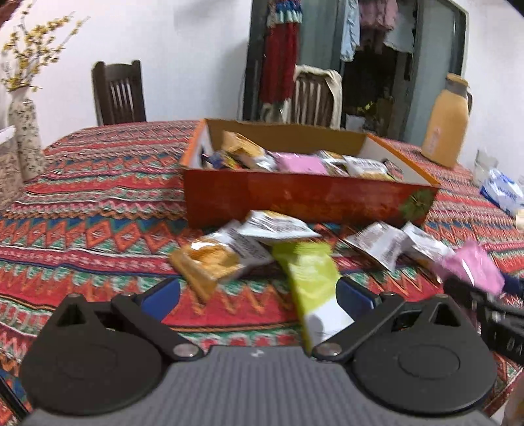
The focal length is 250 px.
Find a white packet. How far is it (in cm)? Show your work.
Pixel: (266, 226)
Edge pixels: (246, 221), (308, 238)
Size in the image = √((308 - 246)² + (238 - 221)²) = 64 px
True size ≈ 5.3 cm
Distance = focal length × true size / size in the image = 250 × 5.3 / 64 = 20.7 cm
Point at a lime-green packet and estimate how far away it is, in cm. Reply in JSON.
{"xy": [311, 271], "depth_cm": 19.6}
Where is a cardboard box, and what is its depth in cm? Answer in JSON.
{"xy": [219, 197], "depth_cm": 23.8}
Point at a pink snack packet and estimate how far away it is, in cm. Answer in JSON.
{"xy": [466, 262], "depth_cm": 14.1}
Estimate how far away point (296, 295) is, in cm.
17.6
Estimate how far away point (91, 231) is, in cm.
23.3
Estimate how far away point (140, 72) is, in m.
0.942
